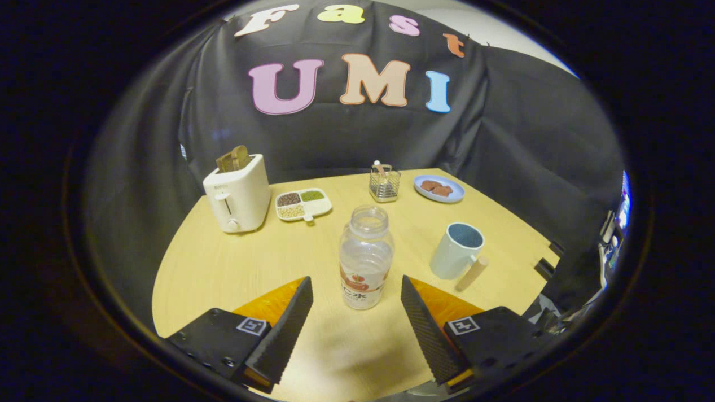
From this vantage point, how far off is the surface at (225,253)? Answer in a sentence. Measured from the camera, the surface at (225,253) is 31.6 cm away.
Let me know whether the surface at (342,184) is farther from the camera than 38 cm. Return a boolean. true
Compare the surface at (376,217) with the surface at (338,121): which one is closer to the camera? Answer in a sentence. Of the surface at (376,217) and the surface at (338,121), the camera is closer to the surface at (376,217).
